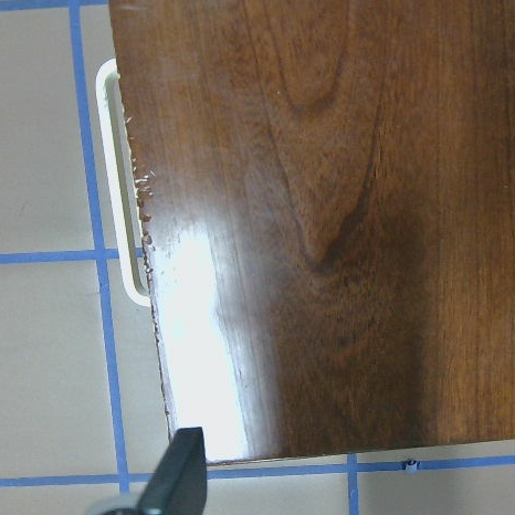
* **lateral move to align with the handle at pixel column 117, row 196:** left by 150 mm
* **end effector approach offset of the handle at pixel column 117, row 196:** 197 mm
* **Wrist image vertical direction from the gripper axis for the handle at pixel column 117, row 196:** up
